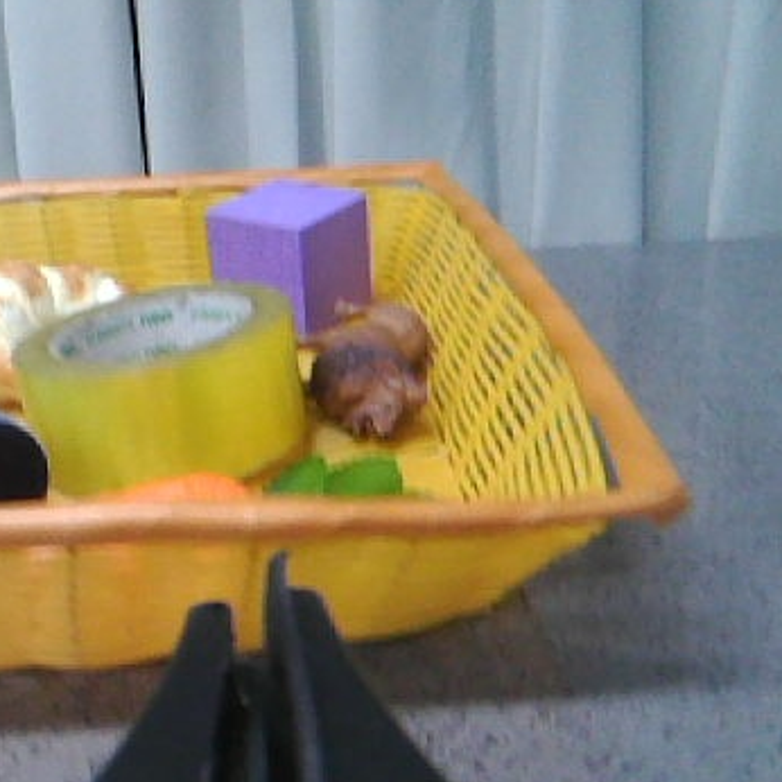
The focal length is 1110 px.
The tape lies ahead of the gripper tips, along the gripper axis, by twenty-six centimetres.
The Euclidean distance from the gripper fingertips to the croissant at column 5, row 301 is forty-one centimetres.
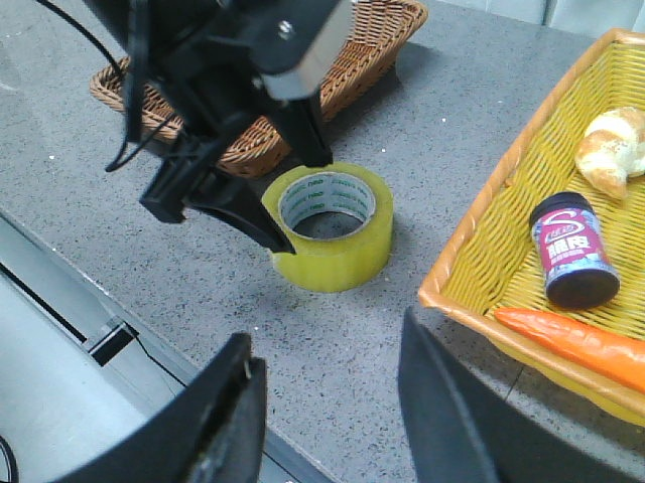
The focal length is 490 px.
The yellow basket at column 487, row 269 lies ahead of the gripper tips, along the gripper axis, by twenty-four centimetres.
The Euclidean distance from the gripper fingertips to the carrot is twenty-seven centimetres.
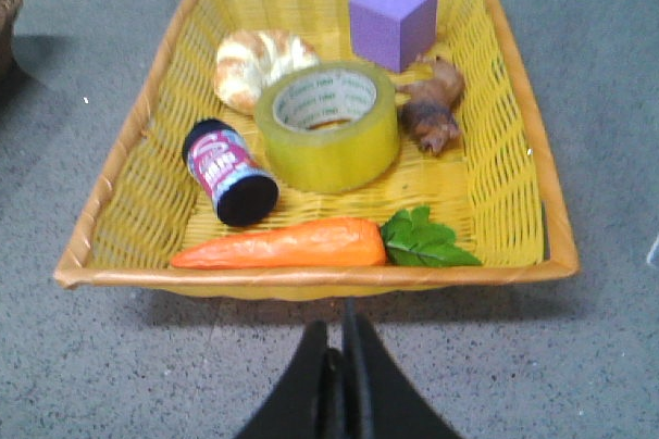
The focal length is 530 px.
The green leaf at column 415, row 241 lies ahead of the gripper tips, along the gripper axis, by twenty-one centimetres.
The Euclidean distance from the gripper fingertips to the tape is thirty-seven centimetres.
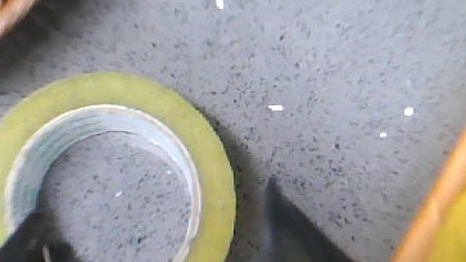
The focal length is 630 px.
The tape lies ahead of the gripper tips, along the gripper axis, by fifteen centimetres.
